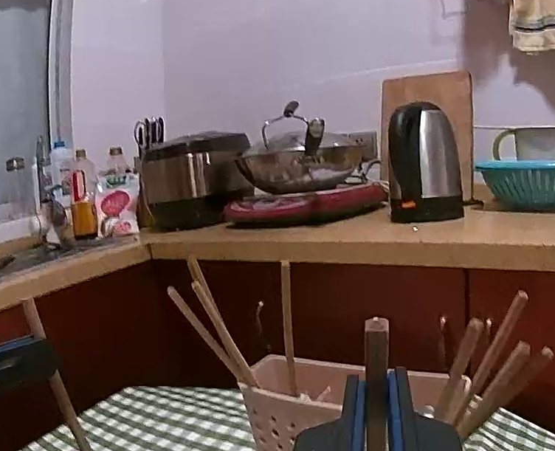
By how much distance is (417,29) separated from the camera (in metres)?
1.160

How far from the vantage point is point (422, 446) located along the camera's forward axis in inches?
3.20

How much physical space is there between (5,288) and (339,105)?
1.033 meters

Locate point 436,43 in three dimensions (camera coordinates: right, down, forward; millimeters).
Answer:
(416, -519, 1134)

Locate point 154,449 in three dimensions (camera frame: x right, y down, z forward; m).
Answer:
(-0.171, 0.278, 0.519)

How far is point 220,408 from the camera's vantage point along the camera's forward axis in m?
0.617

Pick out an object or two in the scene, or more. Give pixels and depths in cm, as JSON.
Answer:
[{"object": "basket", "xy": [282, 420], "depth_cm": 34.1}]

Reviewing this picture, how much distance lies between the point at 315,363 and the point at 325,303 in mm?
407

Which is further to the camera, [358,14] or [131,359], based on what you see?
[358,14]

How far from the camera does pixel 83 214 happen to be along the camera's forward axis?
1.303 meters

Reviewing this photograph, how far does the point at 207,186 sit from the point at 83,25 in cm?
92.3

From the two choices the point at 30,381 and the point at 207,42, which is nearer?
the point at 30,381

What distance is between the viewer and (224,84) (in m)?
1.601

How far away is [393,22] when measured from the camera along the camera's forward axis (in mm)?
1200

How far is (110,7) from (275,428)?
5.664 ft

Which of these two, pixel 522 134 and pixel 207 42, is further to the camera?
pixel 207 42

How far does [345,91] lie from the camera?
4.333 ft

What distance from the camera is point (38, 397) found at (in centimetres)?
77.4
